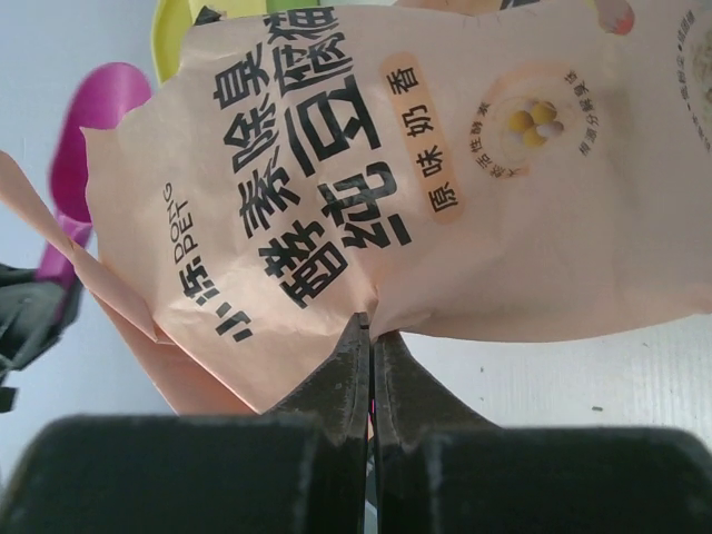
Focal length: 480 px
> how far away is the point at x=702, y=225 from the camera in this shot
Roughly 163 millimetres from the viewpoint.
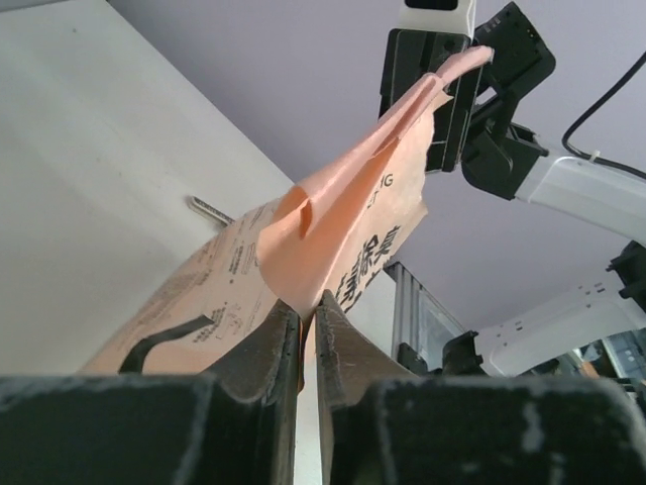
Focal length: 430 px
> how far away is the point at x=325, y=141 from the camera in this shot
Roughly 781 millimetres from the viewpoint.
